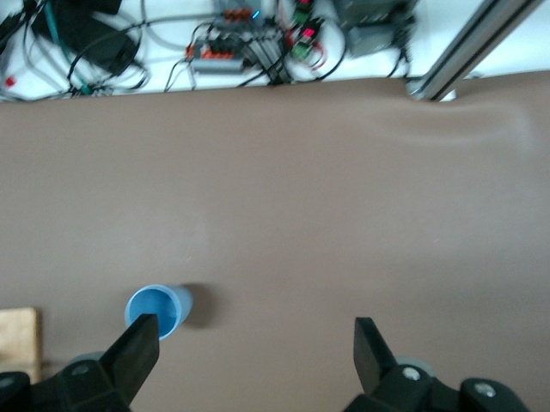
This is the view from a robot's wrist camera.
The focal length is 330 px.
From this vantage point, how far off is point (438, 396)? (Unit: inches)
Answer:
4.0
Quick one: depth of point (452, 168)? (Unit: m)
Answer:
0.590
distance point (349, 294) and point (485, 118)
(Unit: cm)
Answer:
40.1
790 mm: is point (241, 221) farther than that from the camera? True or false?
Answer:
False.
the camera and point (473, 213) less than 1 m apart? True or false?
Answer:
True.
